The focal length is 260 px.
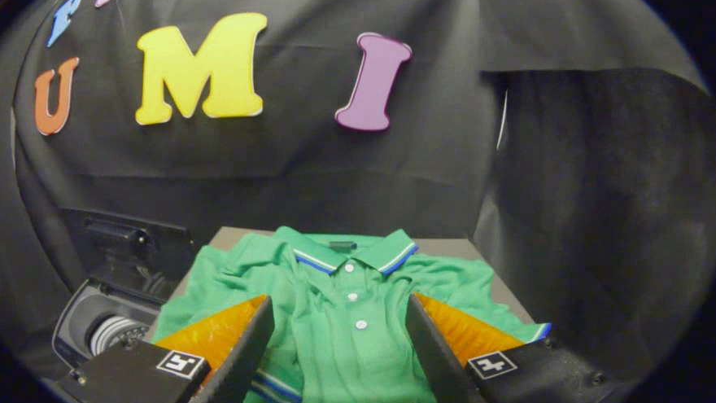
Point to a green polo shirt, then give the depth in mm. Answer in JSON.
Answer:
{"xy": [346, 316], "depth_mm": 190}

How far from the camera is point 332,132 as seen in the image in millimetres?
627

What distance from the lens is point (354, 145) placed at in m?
0.653

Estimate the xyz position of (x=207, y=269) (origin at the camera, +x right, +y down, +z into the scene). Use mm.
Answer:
(-152, 80, 226)

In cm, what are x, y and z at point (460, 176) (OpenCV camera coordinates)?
(28.6, -7.9, 68.7)

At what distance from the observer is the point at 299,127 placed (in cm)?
60.4

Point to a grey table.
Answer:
(498,288)

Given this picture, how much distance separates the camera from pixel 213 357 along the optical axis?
0.232ft

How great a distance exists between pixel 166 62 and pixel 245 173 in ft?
1.381

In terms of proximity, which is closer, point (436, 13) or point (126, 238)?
point (126, 238)

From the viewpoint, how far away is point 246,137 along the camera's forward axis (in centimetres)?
58.6

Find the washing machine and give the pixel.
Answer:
(98, 320)

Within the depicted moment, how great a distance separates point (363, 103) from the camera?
608 millimetres

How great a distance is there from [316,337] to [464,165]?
64.2 centimetres

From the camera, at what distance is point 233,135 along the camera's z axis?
1.893ft

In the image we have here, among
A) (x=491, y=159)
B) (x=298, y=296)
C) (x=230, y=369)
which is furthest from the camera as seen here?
(x=491, y=159)

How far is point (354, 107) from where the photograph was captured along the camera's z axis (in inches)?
23.92

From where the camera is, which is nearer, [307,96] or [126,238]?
[126,238]

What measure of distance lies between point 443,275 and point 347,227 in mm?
511

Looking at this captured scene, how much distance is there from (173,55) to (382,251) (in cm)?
69.0
